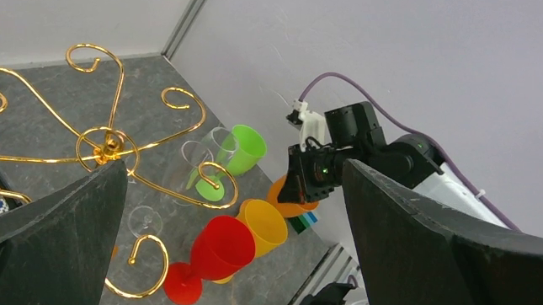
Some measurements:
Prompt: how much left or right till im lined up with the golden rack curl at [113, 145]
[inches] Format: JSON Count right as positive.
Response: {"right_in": -4.4}

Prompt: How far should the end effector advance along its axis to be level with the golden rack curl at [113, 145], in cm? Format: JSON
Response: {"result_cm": 11.0}

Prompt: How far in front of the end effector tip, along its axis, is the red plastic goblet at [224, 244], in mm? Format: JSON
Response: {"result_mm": 132}

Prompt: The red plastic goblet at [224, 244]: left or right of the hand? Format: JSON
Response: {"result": "left"}

